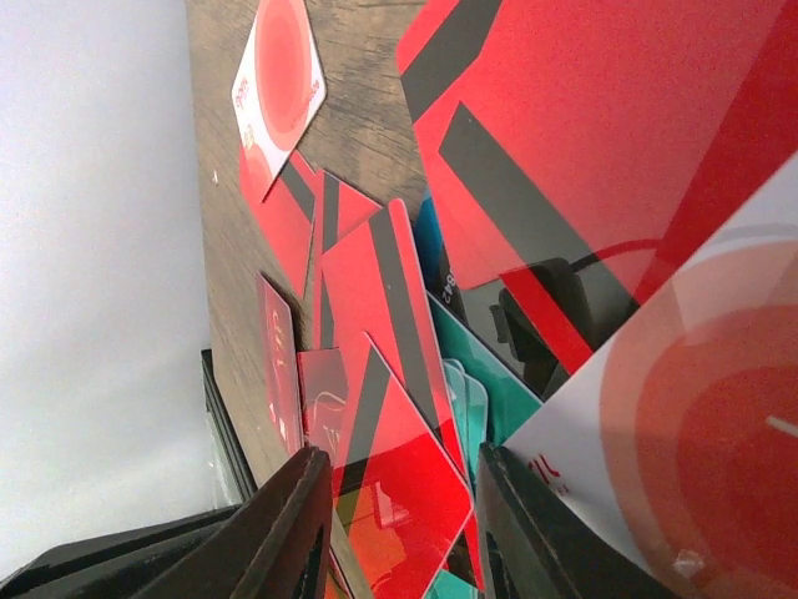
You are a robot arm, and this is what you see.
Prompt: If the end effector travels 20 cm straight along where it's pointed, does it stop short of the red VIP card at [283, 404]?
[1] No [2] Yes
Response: [1] No

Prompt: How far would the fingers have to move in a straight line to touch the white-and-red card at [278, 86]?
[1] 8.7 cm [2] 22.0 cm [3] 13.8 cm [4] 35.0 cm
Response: [3] 13.8 cm

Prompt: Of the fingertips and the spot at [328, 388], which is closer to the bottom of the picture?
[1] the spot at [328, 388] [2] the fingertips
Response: [2] the fingertips

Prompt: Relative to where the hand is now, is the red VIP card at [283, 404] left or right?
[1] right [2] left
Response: [2] left

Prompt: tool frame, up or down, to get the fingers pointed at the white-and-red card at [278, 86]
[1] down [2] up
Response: [2] up

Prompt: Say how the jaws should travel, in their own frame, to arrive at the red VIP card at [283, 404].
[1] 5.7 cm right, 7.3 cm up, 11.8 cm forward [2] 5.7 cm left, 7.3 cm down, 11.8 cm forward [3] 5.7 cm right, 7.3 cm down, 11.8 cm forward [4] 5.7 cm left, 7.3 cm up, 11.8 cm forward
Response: [2] 5.7 cm left, 7.3 cm down, 11.8 cm forward

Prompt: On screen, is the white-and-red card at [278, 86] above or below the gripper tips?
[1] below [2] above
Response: [2] above

